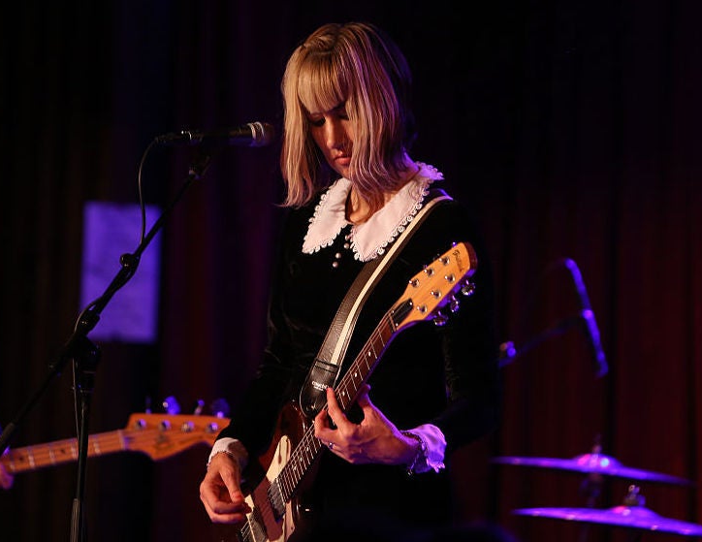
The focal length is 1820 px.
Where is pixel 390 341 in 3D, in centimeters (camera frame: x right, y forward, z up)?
(8, 394, -15)

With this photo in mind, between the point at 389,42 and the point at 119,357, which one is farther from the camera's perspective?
the point at 119,357

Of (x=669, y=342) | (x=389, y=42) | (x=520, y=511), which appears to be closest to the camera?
(x=389, y=42)

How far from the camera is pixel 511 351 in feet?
19.1

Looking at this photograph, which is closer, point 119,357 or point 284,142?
point 284,142

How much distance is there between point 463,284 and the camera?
3.75 meters

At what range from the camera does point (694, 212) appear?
8.09m

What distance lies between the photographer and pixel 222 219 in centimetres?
915

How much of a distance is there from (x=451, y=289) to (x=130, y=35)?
5.83m

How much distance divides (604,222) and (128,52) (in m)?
2.56

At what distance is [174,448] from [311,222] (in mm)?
1833

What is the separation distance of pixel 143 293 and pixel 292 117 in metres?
4.51

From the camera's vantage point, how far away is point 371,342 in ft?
13.2

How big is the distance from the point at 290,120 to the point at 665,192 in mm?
3721

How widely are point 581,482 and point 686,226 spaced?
4.43 feet

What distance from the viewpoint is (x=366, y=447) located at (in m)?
3.63

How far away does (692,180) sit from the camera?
8083 millimetres

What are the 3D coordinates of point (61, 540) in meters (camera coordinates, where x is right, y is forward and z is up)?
(-1.41, 8.90, -1.31)

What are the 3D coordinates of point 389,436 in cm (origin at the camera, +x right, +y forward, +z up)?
(8, 364, -33)

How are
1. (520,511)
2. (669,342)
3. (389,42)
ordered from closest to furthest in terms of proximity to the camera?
(389,42), (520,511), (669,342)

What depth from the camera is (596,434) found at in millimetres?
8492

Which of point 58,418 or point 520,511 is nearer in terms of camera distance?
point 520,511

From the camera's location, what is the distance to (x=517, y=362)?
898 centimetres
